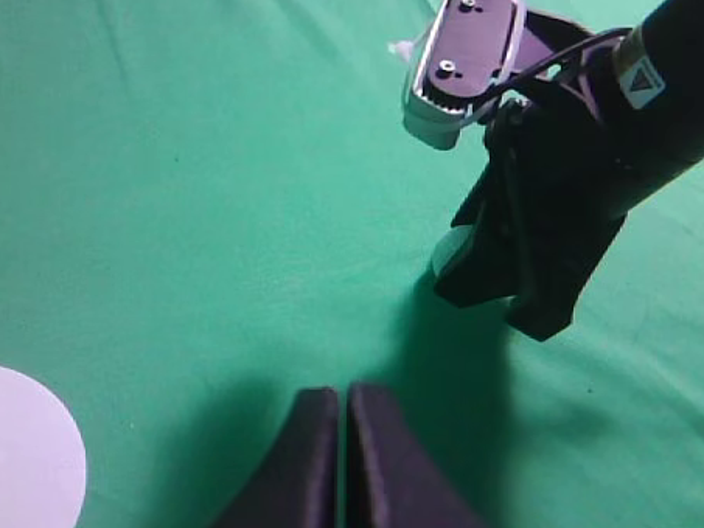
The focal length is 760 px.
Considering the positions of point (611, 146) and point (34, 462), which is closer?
point (611, 146)

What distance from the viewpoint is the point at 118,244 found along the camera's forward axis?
427 mm

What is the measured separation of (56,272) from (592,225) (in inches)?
10.97

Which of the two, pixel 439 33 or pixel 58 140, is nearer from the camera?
pixel 439 33

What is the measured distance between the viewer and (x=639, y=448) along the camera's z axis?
0.392m

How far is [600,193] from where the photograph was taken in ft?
0.967

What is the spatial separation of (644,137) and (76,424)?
0.284 meters

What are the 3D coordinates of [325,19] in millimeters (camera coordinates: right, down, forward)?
(-19, -174, 540)

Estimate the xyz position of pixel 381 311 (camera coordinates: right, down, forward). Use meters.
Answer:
(0.016, 0.026, 0.419)

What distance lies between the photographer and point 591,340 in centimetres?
42.1

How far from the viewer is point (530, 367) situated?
1.344 feet

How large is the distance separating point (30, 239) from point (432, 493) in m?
0.387

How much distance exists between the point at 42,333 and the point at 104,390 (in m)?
0.047

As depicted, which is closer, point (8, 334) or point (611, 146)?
point (611, 146)

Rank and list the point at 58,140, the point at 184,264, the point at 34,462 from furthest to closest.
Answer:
the point at 58,140, the point at 184,264, the point at 34,462

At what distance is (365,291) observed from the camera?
0.426 meters

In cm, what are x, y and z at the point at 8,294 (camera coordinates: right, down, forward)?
(-18.2, 1.6, 40.4)

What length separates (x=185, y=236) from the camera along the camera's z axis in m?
0.434

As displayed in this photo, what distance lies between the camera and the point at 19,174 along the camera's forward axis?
0.446 meters

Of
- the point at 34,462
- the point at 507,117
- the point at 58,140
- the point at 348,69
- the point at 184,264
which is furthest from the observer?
the point at 348,69

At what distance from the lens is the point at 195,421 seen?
14.89 inches

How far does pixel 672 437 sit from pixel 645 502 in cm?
3.9

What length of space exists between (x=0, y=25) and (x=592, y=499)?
465 mm
